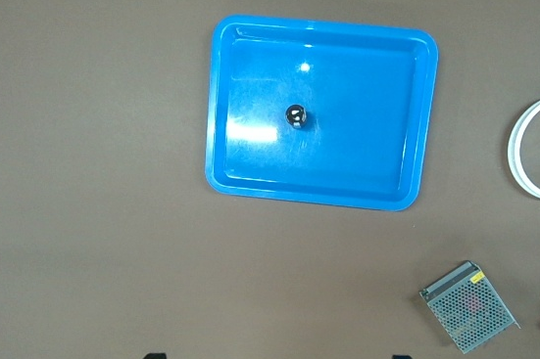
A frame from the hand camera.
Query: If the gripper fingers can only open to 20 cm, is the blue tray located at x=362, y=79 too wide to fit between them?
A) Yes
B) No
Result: A) Yes
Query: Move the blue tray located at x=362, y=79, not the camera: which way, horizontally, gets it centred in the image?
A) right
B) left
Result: B) left
